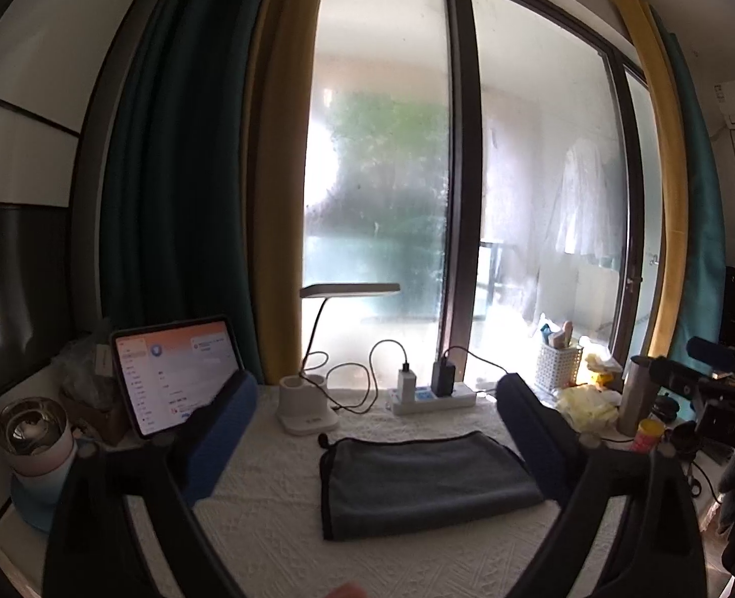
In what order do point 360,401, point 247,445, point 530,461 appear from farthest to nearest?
point 360,401 > point 247,445 > point 530,461

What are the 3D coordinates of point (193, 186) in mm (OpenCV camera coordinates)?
(-331, -211, 493)

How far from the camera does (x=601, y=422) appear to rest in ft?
1.412

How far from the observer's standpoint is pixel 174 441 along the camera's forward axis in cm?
6.9

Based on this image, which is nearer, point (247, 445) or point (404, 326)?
point (247, 445)

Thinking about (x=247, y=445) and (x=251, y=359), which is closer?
(x=247, y=445)

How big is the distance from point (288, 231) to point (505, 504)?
56.0 cm

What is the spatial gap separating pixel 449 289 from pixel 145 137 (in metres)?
0.802

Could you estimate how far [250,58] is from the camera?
41.4 cm

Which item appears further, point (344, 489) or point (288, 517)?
point (344, 489)

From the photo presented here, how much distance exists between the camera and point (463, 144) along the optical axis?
27.34 inches

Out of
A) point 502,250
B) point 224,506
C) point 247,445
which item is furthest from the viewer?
point 502,250

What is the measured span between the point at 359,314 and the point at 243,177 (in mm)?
437

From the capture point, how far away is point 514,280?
32.28 inches

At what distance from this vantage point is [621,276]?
941 mm

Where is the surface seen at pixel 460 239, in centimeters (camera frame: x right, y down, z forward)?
(23.2, -14.7, 73.7)

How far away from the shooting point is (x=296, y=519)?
298mm

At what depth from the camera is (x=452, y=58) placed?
67.0 centimetres

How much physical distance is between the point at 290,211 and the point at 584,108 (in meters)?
1.107

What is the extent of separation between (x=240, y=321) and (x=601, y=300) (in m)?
1.202

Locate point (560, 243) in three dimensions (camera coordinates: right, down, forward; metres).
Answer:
(0.610, -0.174, 0.834)

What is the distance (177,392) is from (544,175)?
1063mm

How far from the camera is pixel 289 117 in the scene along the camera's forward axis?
1.591ft
